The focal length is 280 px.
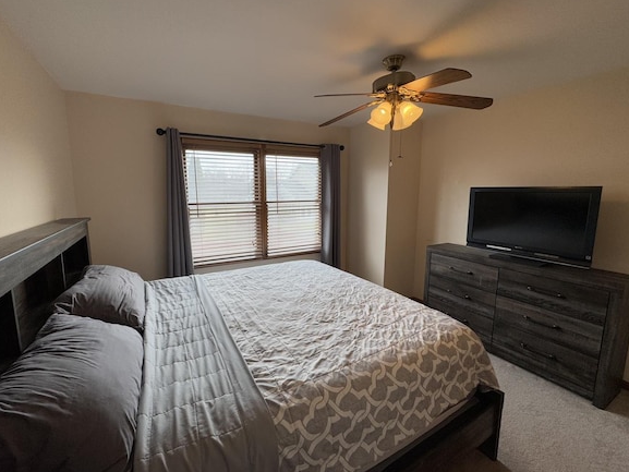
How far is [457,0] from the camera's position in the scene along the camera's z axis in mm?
1331

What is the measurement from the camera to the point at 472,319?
8.94 ft

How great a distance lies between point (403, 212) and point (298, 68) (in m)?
2.24

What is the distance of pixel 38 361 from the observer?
87cm

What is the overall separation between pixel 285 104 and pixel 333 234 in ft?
5.84

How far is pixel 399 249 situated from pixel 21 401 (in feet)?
11.5

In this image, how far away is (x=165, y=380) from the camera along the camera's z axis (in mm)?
1156

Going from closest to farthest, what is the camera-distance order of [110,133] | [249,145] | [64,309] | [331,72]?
[64,309]
[331,72]
[110,133]
[249,145]

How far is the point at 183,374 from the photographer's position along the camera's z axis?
1.21 meters

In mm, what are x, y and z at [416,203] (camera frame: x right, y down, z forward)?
(1336, -440, 3711)

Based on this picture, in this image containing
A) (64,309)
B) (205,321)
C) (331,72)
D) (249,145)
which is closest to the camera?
(64,309)

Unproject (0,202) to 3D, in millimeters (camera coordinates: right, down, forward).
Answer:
(-1582, -172, 1307)

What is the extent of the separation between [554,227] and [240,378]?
2.59m

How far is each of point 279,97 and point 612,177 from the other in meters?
2.78

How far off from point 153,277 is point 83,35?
7.15ft

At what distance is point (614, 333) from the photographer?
6.33ft

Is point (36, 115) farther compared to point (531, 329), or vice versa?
point (531, 329)

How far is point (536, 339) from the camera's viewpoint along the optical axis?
2.30 meters

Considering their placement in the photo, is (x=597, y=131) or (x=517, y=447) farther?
(x=597, y=131)

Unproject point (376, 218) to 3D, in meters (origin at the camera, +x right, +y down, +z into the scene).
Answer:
(0.79, -0.23, 3.61)

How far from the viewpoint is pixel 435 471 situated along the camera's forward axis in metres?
1.34

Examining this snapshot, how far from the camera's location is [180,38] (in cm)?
159
